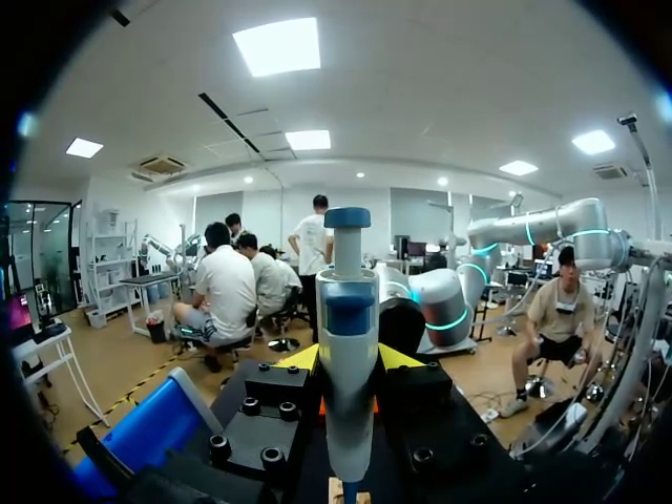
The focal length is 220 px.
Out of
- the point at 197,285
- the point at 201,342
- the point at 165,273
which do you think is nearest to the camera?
the point at 197,285

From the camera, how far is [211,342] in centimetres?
124.8

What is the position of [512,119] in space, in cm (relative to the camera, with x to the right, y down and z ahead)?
(191.2, -164.8, 161.3)

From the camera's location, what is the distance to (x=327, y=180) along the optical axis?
4.667 meters

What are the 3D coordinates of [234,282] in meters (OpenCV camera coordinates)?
(-0.753, 0.140, 1.367)

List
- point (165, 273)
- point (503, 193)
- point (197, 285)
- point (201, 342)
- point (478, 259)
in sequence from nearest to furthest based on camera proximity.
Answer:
point (478, 259), point (197, 285), point (201, 342), point (165, 273), point (503, 193)

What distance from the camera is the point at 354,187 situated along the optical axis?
206.25 inches

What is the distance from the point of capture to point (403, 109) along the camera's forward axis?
6.508 feet

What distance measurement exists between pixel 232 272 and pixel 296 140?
222.6 centimetres

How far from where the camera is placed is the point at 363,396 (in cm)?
8.2

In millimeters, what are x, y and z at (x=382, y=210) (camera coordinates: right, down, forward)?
(890, -1273, 5340)

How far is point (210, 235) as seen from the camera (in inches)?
57.41

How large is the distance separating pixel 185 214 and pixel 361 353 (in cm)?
675.4

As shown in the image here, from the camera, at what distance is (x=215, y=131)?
2123 millimetres

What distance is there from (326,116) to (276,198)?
11.067 ft

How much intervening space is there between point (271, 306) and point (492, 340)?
268.7 cm

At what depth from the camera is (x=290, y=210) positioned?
17.094 feet

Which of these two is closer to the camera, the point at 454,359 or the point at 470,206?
the point at 454,359

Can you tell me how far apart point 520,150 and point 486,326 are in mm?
2756

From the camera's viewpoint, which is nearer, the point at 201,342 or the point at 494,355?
the point at 494,355

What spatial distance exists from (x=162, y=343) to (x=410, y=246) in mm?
5284

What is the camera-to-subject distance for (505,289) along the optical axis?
2398 millimetres

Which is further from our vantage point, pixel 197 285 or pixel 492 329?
pixel 492 329
